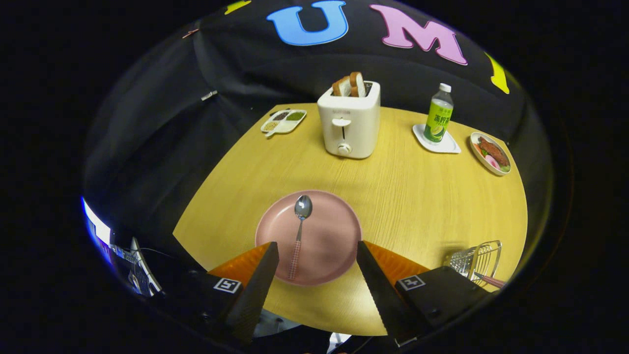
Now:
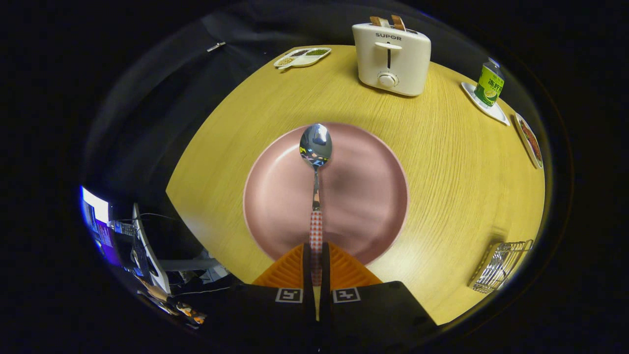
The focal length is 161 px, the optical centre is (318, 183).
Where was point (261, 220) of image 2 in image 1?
hidden
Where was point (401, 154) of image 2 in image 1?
[353, 206]
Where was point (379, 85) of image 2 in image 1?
[339, 154]
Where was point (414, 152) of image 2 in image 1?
[363, 203]
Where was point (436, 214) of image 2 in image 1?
[382, 243]
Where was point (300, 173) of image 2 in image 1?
[287, 224]
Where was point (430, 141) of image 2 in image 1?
[376, 193]
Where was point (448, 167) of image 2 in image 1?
[391, 209]
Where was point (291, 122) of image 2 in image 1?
[278, 189]
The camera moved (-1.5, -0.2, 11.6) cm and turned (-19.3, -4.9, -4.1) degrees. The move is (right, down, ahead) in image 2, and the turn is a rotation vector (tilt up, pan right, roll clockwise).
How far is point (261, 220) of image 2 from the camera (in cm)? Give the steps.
Same point in image 1: hidden, so can't triangulate
Depth by eye: about 19.7 cm
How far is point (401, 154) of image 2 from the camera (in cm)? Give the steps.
Same point in image 1: (353, 206)
Lens distortion: too large to triangulate
Depth by eye: about 19.8 cm
